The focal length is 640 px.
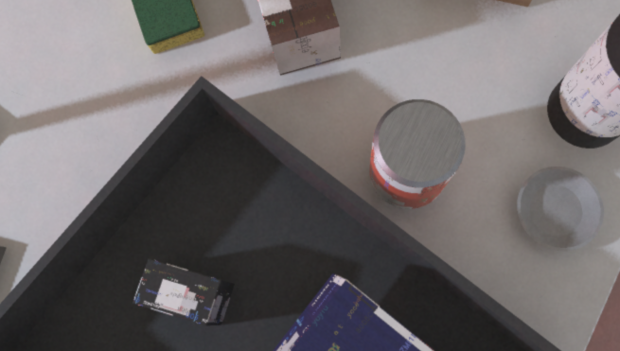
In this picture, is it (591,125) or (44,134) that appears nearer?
(591,125)

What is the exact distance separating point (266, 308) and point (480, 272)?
7.86 inches

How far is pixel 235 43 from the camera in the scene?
657 mm

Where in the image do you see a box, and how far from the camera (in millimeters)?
[184, 293], 538 millimeters

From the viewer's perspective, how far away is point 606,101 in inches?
19.96

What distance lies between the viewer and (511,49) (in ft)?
2.09

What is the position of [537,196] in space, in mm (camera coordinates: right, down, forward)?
(214, 20, 600)

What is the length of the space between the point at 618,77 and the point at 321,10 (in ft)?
0.84

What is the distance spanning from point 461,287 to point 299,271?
0.15m

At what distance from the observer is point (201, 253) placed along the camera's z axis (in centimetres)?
60.9

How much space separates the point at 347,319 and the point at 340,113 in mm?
221

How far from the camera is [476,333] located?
0.58 meters

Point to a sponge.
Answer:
(163,4)

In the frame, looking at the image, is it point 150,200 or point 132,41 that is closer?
point 150,200

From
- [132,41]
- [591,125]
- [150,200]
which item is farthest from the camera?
[132,41]

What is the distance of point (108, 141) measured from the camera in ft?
2.11

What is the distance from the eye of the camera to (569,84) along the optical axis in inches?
21.96

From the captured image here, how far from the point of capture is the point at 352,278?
59.6 cm

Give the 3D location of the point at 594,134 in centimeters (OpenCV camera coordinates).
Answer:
(25.7, -3.7, 57.0)
